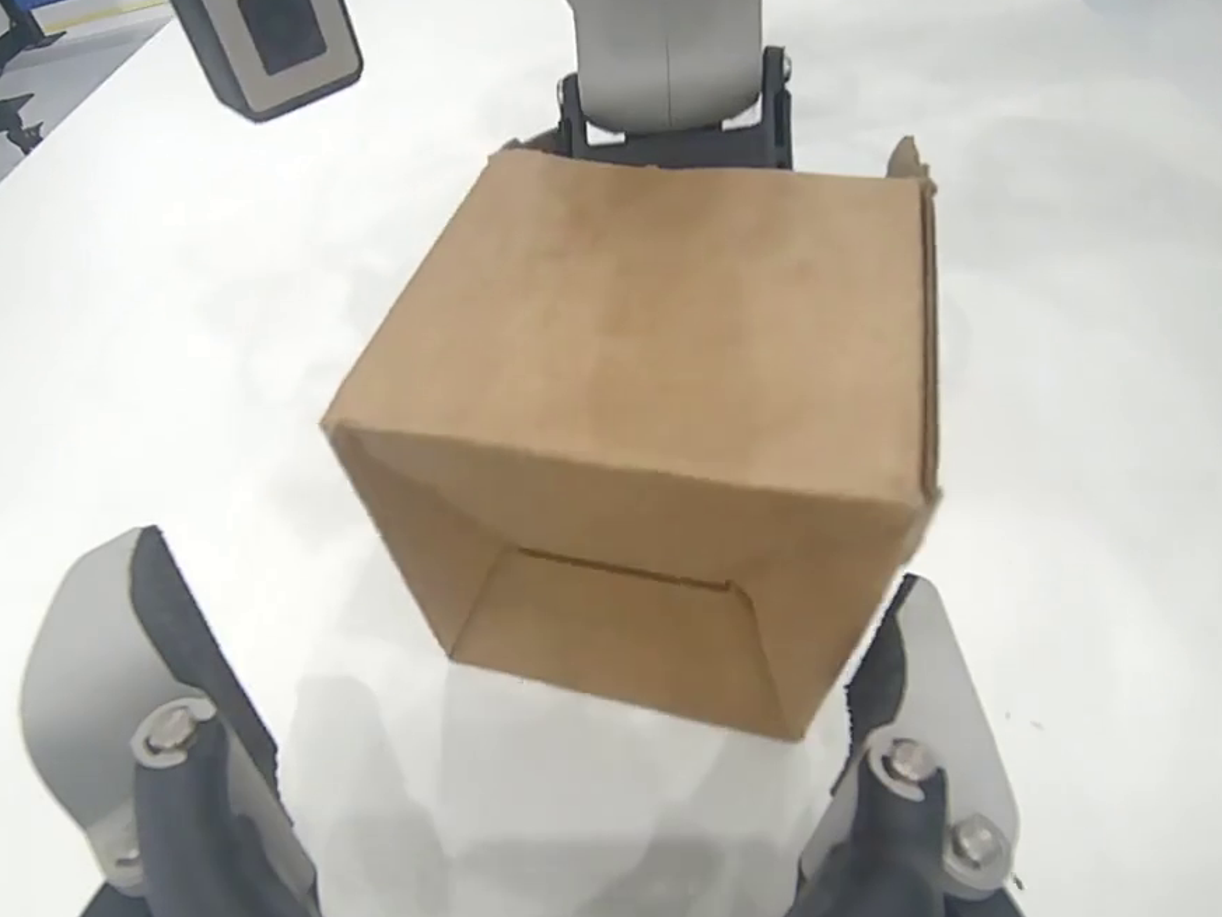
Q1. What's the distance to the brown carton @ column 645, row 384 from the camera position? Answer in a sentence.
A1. In camera coordinates, the brown carton @ column 645, row 384 has a depth of 98 millimeters.

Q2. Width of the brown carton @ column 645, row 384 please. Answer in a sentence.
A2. For the brown carton @ column 645, row 384, the width is 86 millimeters.

